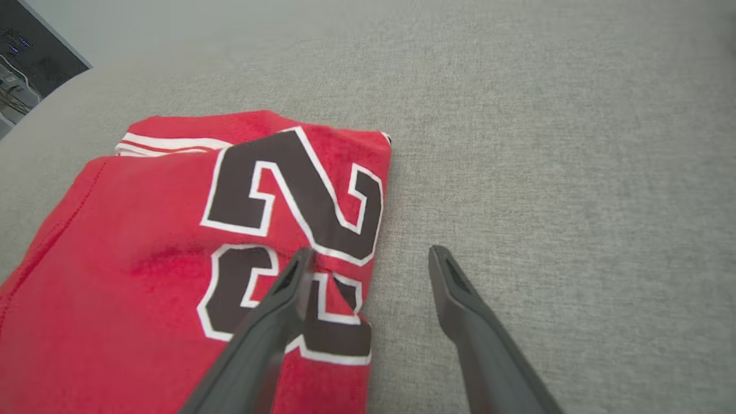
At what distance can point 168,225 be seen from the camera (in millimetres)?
114

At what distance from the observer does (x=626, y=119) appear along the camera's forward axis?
135mm

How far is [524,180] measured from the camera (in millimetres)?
131

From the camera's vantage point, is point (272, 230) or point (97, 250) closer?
point (272, 230)

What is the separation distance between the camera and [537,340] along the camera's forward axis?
100mm

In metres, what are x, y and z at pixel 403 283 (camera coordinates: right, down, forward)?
(0.016, 0.033, 0.121)

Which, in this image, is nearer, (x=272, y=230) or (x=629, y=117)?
(x=272, y=230)

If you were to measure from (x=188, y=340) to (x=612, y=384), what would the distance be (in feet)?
0.498

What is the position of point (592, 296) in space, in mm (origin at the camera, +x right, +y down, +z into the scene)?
(83, 34, 102)

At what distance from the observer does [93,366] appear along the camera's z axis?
0.113 m

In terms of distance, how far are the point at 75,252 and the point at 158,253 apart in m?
0.070

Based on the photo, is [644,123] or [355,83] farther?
[355,83]

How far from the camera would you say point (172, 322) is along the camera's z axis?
0.369ft

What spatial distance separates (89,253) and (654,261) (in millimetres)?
252

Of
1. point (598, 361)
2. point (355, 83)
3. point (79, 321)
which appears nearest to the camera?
point (598, 361)

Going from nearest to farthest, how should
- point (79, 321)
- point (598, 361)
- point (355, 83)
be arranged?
point (598, 361)
point (79, 321)
point (355, 83)

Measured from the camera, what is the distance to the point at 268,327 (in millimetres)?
70

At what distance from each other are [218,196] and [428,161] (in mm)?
100

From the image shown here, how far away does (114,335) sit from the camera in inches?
4.58

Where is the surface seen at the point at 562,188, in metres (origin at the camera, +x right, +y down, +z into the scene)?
(0.087, -0.008, 0.124)

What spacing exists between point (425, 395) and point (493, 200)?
8.5 cm

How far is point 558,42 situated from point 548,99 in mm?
60

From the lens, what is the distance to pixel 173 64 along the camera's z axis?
1.002 feet
